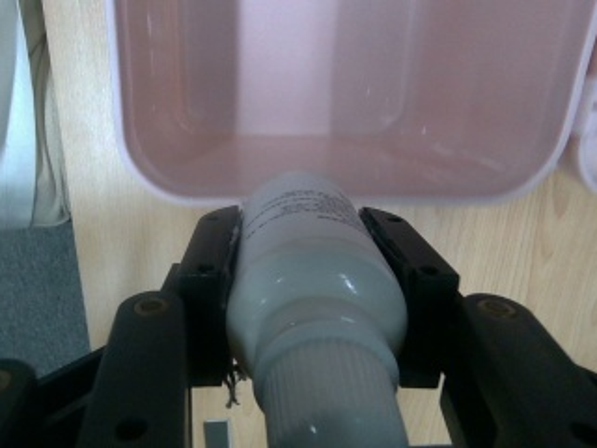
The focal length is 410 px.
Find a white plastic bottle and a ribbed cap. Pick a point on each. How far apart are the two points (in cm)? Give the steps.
White plastic bottle: pixel (316, 312), depth ~ 6.4 cm
Ribbed cap: pixel (327, 396), depth ~ 5.5 cm
Offset across the image ~ 0.9 cm
Depth offset = 6.4 - 5.5 = 0.9 cm
Straight-line distance = sqrt(offset across the image**2 + depth offset**2) = sqrt(0.9**2 + 0.9**2) = 1.3 cm
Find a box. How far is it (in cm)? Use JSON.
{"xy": [416, 98], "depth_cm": 24.9}
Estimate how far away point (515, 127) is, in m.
0.169
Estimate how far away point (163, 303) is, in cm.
7.2
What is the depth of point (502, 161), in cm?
17.1
